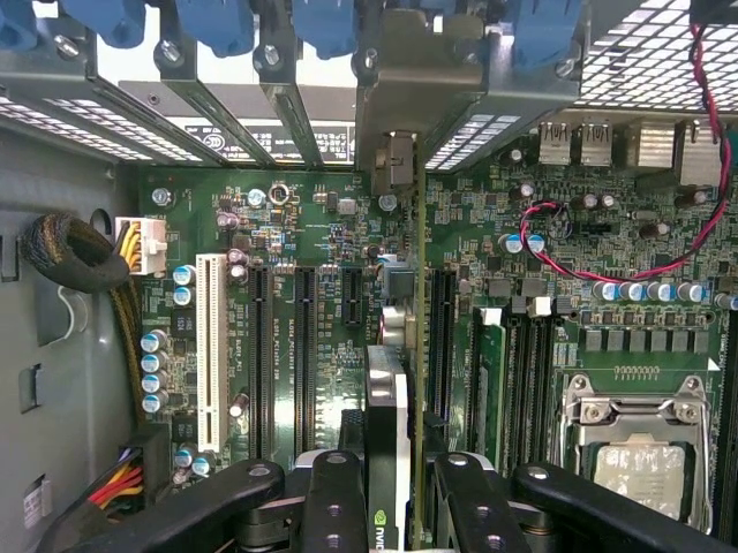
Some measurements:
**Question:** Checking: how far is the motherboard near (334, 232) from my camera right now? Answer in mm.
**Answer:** 204 mm

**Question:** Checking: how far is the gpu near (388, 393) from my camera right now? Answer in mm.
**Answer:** 126 mm

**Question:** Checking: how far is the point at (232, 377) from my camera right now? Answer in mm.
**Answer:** 205 mm

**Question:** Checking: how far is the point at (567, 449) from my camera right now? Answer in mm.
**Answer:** 214 mm

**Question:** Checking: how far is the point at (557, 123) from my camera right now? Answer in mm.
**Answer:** 184 mm

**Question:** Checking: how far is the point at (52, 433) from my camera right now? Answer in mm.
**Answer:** 157 mm

